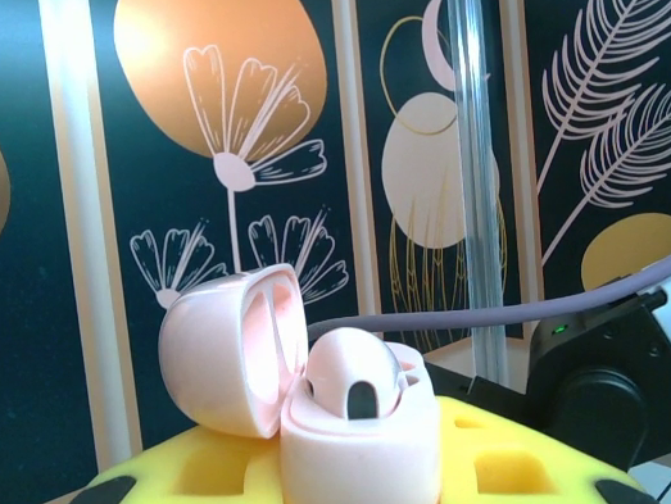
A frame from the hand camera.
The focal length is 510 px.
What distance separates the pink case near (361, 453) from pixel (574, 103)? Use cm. 78.9cm.
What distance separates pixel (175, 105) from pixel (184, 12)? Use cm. 10.5cm.
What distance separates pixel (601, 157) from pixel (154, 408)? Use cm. 66.4cm.
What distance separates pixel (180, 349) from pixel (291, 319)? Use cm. 2.5cm.
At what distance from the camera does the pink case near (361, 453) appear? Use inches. 2.2in.
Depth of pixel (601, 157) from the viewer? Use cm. 70.4cm.
